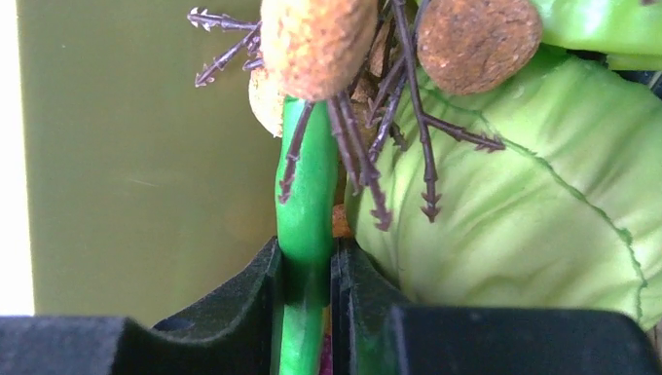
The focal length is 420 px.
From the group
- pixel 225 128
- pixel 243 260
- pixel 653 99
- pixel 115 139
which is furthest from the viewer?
pixel 243 260

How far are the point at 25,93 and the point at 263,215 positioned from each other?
0.302ft

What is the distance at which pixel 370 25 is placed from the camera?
0.218 feet

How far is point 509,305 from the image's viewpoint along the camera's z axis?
9.0 centimetres

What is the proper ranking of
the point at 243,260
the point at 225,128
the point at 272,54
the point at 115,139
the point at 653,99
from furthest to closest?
the point at 243,260 > the point at 225,128 > the point at 115,139 > the point at 653,99 > the point at 272,54

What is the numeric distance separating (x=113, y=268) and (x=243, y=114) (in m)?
0.063

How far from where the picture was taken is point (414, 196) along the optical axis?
0.098 m

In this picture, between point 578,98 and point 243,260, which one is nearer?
point 578,98

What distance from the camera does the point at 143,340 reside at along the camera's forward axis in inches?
1.36

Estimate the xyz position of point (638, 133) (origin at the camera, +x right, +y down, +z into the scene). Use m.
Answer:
(0.061, -0.011, 0.083)

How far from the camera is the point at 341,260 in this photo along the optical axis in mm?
114

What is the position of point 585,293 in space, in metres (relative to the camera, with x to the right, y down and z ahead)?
(0.051, 0.021, 0.083)

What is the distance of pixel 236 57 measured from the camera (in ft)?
0.386

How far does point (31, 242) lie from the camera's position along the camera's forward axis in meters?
0.109

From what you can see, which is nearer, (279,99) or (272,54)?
(272,54)

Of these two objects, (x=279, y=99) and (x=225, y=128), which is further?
(x=225, y=128)

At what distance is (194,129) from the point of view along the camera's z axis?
123 millimetres

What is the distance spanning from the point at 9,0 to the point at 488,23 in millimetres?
89

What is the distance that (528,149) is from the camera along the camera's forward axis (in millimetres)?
85

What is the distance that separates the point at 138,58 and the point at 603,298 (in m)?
0.115

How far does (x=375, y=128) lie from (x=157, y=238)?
0.270ft

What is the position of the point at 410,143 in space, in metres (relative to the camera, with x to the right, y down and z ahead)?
(0.018, -0.010, 0.098)
